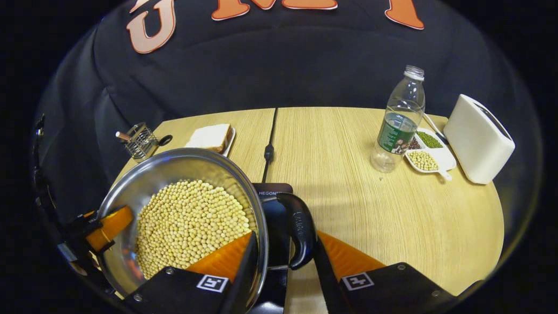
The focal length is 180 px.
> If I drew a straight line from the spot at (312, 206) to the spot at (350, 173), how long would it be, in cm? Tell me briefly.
Around 10.2 cm, point to point.
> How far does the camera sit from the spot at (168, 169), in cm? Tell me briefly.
Estimated at 21.8 cm.
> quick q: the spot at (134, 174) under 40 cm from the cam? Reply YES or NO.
YES.
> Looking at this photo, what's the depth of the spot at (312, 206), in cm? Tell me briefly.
About 25.5 cm.
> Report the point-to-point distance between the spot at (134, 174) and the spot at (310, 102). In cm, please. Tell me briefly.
Estimated: 52.3 cm.
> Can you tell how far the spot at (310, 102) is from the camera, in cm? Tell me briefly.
Roughly 53.1 cm.
